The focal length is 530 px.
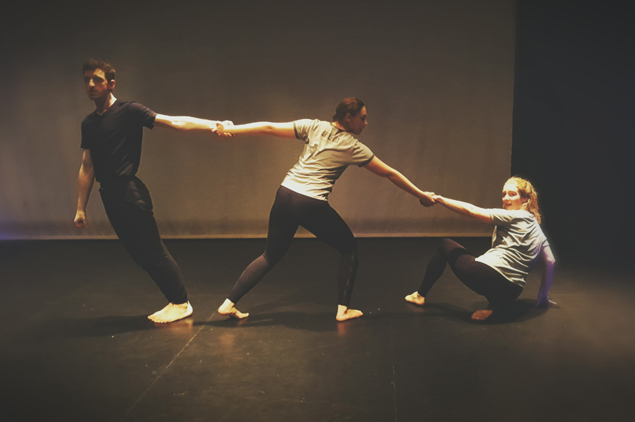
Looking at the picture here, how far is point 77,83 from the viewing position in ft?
18.6

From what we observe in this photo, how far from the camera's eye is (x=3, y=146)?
582 cm

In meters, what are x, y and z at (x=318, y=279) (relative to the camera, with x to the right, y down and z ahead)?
(0.01, 0.53, 4.13)

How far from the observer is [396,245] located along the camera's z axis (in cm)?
542

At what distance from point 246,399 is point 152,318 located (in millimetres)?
1224

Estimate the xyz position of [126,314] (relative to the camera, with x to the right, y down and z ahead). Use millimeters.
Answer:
(-1196, 647, 3342)

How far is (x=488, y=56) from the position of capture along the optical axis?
18.2 feet

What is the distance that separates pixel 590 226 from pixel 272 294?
3.15 m

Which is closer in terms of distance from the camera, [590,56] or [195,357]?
[195,357]

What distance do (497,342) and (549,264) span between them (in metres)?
0.69

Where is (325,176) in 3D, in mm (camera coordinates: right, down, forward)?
(44, -195, 2984)

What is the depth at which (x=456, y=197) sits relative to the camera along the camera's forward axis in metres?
5.73

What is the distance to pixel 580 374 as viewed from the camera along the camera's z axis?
94.7 inches

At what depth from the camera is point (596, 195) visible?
15.9 feet

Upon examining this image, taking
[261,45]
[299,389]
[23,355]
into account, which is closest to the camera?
[299,389]

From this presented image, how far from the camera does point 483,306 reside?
134 inches

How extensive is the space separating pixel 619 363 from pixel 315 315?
5.33 feet

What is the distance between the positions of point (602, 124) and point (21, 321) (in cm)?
473

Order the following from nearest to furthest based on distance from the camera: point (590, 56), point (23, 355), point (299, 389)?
point (299, 389), point (23, 355), point (590, 56)

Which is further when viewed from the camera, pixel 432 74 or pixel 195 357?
pixel 432 74

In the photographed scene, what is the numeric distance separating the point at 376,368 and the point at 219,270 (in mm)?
2250

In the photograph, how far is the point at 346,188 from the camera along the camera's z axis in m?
5.77

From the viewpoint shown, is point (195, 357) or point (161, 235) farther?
point (161, 235)
